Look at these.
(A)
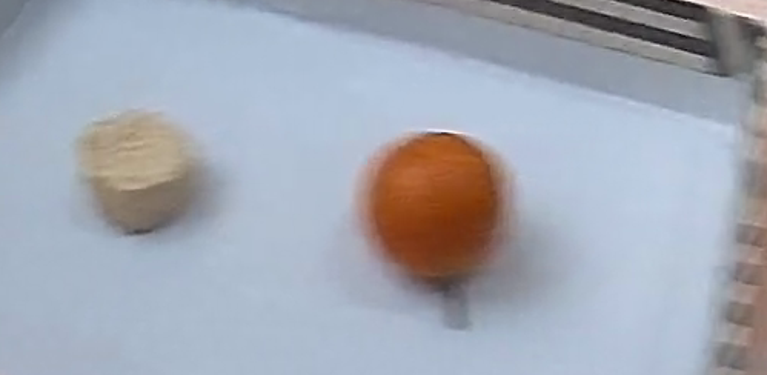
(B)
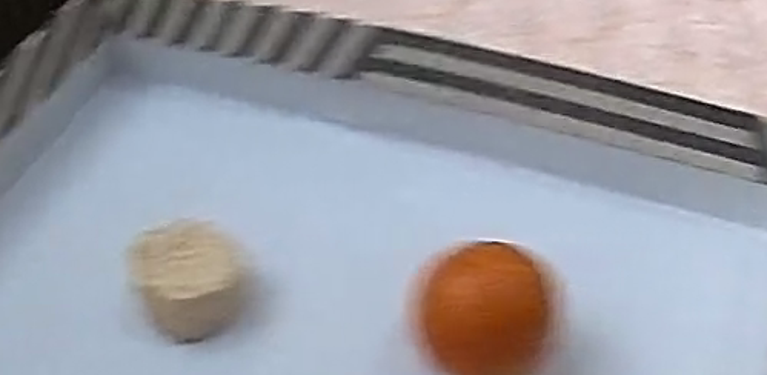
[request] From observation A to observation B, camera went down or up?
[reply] up
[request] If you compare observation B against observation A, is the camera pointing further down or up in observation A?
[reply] down
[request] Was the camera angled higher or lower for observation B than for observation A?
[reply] higher
